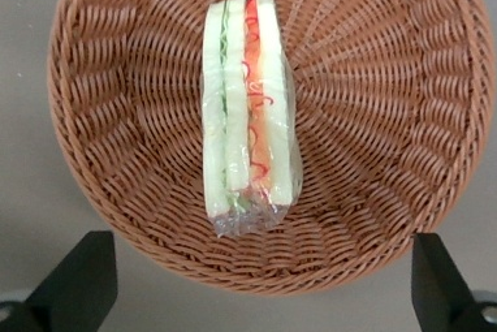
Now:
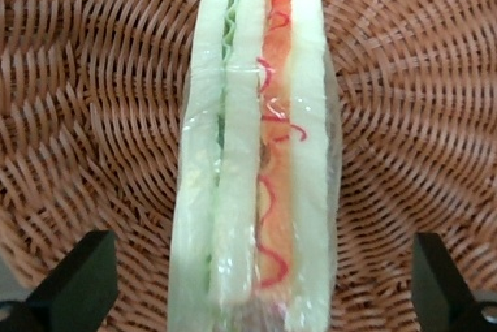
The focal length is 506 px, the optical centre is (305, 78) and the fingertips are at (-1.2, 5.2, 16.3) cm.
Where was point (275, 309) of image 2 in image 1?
[262, 191]
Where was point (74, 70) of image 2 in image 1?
[124, 84]
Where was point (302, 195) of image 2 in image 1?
[273, 133]
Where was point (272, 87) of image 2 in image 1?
[251, 76]
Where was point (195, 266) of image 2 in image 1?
[218, 174]
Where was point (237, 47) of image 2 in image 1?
[229, 56]
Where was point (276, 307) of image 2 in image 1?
[263, 191]
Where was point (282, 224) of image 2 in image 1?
[262, 149]
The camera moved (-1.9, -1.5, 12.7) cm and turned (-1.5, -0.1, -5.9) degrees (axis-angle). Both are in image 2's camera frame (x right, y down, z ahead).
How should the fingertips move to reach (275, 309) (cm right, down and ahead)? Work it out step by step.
Same point in image 1: (262, 191)
Lens distortion: small
Without the rotation = (262, 191) rotated by (1.5, 0.1, 5.9) degrees = (252, 172)
Shift in y = 172 − 309 = -137 px
Pixels from centre = 172 − 78 = 94 px
Depth = (focal length × move down − pixels from centre × move ahead) ÷ shift = (506 × (-1.5) − 94 × 12.7) ÷ (-137) = (-759 − 1193.8) ÷ (-137) = -1952.8 ÷ (-137) = 14.3 cm
Right of the camera = (x − centre x) × depth ÷ focal length = (275 − 305) × 14.3 ÷ 506 = -0.8 cm
Down from the camera = (y − centre y) × depth ÷ focal length = (309 − 78) × 14.3 ÷ 506 = 6.5 cm
From the fingertips = (right, down, depth) − fingertips = (-0.8, 6.5, 14.3) − (-1.2, 5.2, 16.3) = (0.4, 1.3, -2.0) cm
Would the fingertips close on that exact spot? yes
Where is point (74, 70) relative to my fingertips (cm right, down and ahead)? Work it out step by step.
Same point in image 1: (124, 84)
Lens distortion: small
Without the rotation = (124, 84) rotated by (1.5, 0.1, 5.9) degrees = (126, 52)
Shift in x = 126 − 74 = 52 px
Pixels from centre = 126 − 305 = -179 px
Depth = (focal length × move right − pixels from centre × move ahead) ÷ shift = (506 × (-1.9) − (-179) × 12.7) ÷ 52 = (-961.4 − (-2273.3)) ÷ 52 = 1311.9 ÷ 52 = 25.2 cm
Right of the camera = (x − centre x) × depth ÷ focal length = (74 − 305) × 25.2 ÷ 506 = -11.5 cm
Down from the camera = (y − centre y) × depth ÷ focal length = (70 − 78) × 25.2 ÷ 506 = -0.4 cm
From the fingertips = (right, down, depth) − fingertips = (-11.5, -0.4, 25.2) − (-1.2, 5.2, 16.3) = (-10.3, -5.6, 8.9) cm
Would the fingertips close on that exact spot? no
